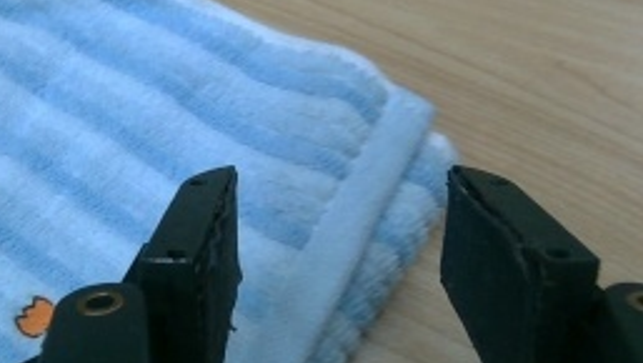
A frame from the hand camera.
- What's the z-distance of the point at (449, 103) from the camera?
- 165 mm.
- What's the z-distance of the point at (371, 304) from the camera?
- 123 mm.
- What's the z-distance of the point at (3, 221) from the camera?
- 125 mm.
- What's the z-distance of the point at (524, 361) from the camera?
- 74 mm.
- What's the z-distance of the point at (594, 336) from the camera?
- 69 mm.
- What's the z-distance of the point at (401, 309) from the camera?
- 132 mm.
